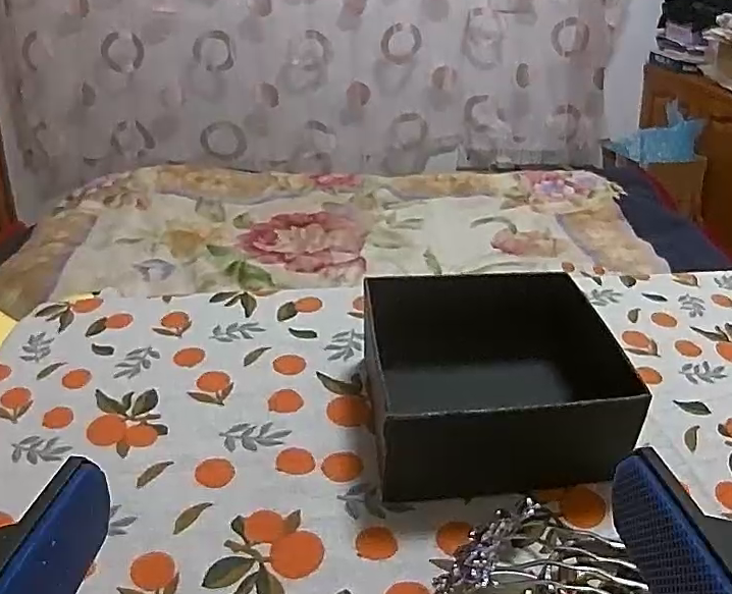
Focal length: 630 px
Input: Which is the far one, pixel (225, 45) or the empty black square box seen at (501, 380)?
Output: Pixel (225, 45) is the farther one.
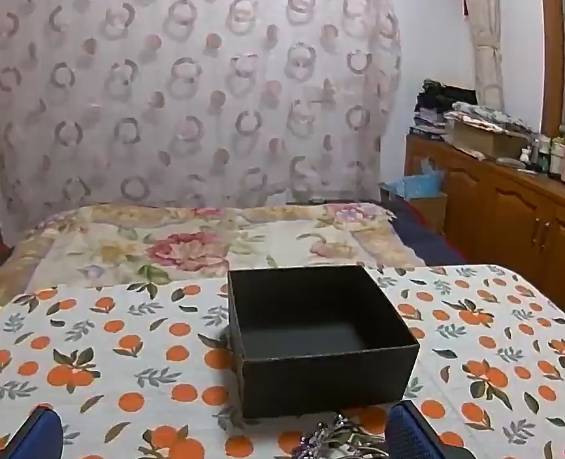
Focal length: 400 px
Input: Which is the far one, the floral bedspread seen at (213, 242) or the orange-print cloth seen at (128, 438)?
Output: The floral bedspread is the farther one.
